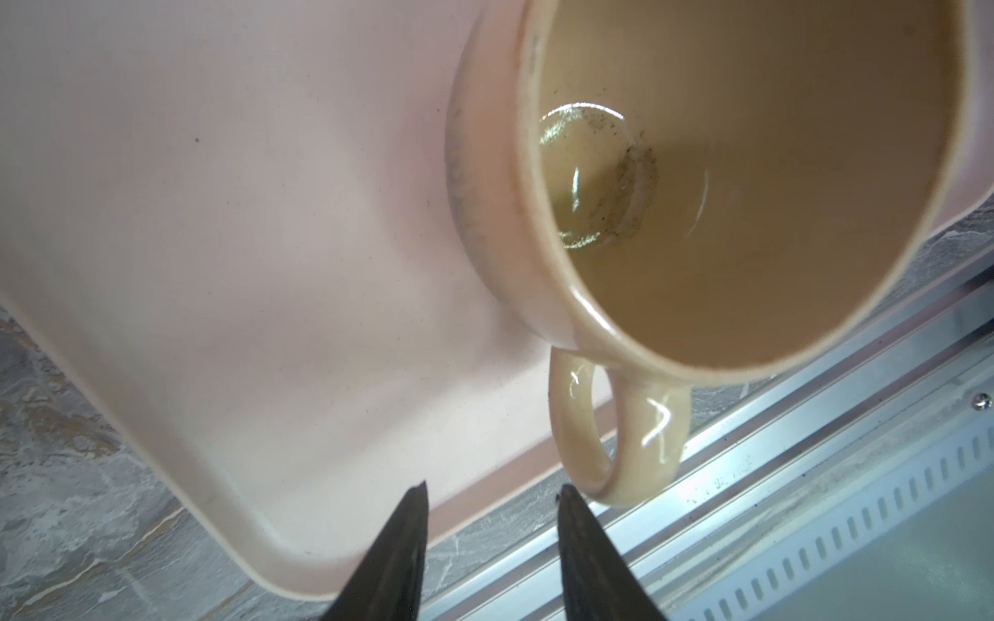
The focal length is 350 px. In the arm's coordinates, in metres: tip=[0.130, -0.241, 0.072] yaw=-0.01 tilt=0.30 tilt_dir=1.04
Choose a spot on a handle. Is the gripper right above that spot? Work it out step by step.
Handle: pixel (629, 479)
Where the gripper would land: (468, 397)
Gap right in the image ≈ 0.032 m
Gap up in the image ≈ 0.013 m, after correcting for the viewing angle (in raw pixels, the point is below the landing spot)
Image right, in the arm's axes = (cos(yaw), sin(yaw)) = (cos(-0.01), sin(-0.01)) = (1.000, -0.010)
Image up, in the arm's axes = (-sin(yaw), cos(yaw)) = (0.010, 1.000)
Move = gap right · image right + gap up · image up = 0.032 · (1.000, -0.010) + 0.013 · (0.010, 1.000) = (0.032, 0.013) m
New position = tip + move = (0.130, -0.241) + (0.032, 0.013) = (0.162, -0.228) m
Length of the move = √(0.032² + 0.013²) = 0.035 m
Lined up (within 0.02 m)? 0.035 ≥ 0.02, so no
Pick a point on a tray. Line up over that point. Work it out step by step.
Tray: pixel (236, 272)
Where the gripper would land: (468, 397)
Gap right in the image ≈ -0.087 m
Gap up in the image ≈ 0.054 m
Image right, in the arm's axes = (cos(yaw), sin(yaw)) = (cos(-0.01), sin(-0.01)) = (1.000, -0.010)
Image up, in the arm's axes = (-sin(yaw), cos(yaw)) = (0.010, 1.000)
Move = gap right · image right + gap up · image up = -0.087 · (1.000, -0.010) + 0.054 · (0.010, 1.000) = (-0.086, 0.055) m
New position = tip + move = (0.130, -0.241) + (-0.086, 0.055) = (0.044, -0.186) m
Length of the move = √((-0.086)² + 0.055²) = 0.102 m
Lined up already (within 0.02 m)? 0.102 ≥ 0.02, so no
